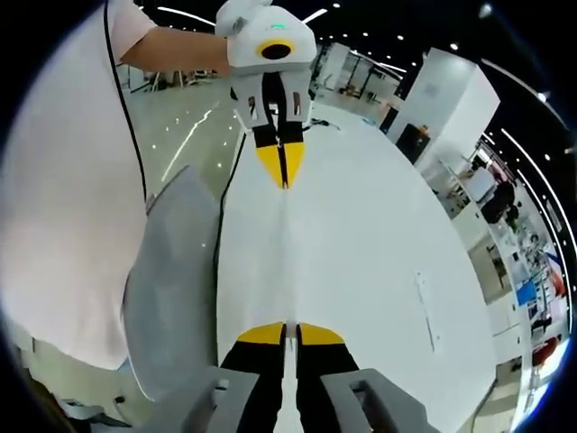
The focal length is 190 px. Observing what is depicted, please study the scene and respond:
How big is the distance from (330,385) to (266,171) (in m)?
0.628

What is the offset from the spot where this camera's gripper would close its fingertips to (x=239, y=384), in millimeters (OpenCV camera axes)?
(-28, -4, -81)

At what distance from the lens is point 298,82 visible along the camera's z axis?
0.482 ft

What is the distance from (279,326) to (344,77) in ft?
22.673

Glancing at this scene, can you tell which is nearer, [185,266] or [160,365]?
[160,365]

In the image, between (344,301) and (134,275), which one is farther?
(344,301)

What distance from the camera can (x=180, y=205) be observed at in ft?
1.137

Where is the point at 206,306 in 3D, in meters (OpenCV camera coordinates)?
(-0.165, 0.150, 0.336)

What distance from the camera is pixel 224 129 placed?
2.730 metres

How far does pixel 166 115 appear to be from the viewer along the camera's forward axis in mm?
2736

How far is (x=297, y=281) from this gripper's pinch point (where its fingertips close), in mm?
294

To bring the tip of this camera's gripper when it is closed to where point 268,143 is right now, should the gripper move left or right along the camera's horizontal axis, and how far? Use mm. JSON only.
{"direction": "left", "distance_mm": 32}

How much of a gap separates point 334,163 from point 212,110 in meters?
3.694

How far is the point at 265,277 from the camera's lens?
0.403 metres

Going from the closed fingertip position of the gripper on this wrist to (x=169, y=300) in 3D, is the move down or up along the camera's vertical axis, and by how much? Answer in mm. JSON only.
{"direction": "down", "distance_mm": 58}

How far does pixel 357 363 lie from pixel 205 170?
2.340m

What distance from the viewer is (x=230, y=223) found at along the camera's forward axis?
1.514ft

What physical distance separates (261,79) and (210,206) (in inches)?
14.66

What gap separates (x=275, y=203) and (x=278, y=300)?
27.6 cm

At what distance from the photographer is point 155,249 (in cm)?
26.2

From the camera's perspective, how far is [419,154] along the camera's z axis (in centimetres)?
211.1

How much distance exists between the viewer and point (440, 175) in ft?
7.225

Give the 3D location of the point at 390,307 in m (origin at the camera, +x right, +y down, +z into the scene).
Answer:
(0.270, 0.201, 0.427)

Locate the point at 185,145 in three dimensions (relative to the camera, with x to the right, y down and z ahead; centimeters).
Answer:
(-151.4, -125.3, 227.4)

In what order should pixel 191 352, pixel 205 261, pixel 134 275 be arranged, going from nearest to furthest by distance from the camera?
pixel 134 275 → pixel 191 352 → pixel 205 261

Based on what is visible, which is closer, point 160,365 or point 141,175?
point 160,365

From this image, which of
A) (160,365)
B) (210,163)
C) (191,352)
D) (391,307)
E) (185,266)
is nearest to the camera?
(160,365)
